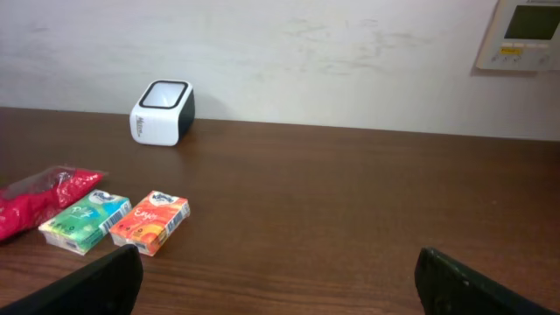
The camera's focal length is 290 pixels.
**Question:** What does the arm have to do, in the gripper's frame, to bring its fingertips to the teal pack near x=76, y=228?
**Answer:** It's 215 mm left, 124 mm down and 167 mm forward.

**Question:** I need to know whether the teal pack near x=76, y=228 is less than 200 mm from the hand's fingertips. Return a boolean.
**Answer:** false

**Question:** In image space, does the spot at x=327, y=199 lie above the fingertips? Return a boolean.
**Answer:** True.

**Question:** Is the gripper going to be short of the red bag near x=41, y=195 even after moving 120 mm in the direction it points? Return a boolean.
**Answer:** true

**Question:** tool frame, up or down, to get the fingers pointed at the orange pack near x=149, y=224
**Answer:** It's down in the gripper's frame.

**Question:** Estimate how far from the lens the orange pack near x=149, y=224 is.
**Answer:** It's about 302 mm away.

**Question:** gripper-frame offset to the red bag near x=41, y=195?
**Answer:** In gripper coordinates, the offset from the fingertips to the red bag near x=41, y=195 is 289 mm left, 114 mm down and 218 mm forward.

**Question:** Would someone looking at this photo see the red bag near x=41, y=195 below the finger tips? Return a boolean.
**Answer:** False.

